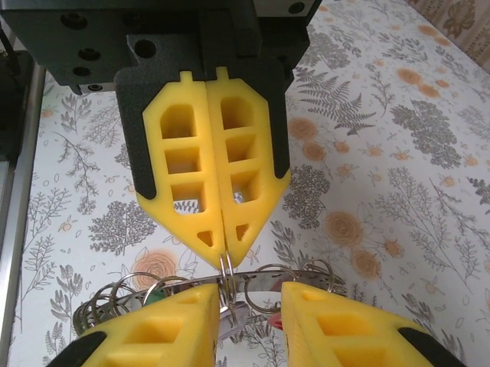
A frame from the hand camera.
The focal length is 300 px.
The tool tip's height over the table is 18 cm.
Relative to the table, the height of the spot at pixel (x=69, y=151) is 0 cm.
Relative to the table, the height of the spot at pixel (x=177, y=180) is 20 cm.
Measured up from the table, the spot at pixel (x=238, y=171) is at 20 cm.
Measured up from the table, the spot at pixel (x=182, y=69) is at 22 cm.
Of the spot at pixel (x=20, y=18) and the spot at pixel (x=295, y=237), the spot at pixel (x=295, y=237) is lower.
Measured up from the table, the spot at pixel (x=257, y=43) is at 23 cm.
